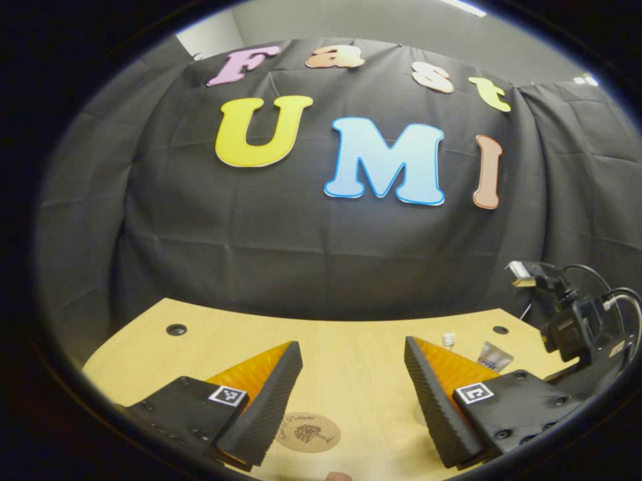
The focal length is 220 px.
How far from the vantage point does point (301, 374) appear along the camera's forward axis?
31.8 centimetres

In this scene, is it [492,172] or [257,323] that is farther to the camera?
[492,172]

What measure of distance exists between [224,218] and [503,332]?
36.71 inches

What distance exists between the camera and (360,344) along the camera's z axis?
1.405 ft

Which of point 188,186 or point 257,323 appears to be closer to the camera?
point 257,323

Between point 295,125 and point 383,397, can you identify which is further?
point 295,125

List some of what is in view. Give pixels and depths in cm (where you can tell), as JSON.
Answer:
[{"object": "desktop", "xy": [339, 335], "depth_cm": 46.8}, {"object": "coaster", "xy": [308, 433]}]

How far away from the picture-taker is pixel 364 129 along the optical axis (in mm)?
588

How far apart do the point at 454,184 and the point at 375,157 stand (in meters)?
0.276

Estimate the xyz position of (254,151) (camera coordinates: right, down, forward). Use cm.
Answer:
(-22.4, -32.4, 61.4)

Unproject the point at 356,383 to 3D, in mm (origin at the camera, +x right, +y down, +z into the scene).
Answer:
(52, 288, 297)

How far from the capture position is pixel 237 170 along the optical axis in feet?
2.002

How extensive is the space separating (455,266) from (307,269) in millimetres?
488

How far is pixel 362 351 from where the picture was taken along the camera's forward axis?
0.400 metres

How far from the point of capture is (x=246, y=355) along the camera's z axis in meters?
0.356

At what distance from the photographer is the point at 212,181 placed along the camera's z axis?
60.8 centimetres

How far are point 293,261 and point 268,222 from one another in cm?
15.1

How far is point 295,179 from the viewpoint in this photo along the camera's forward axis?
2.025 feet
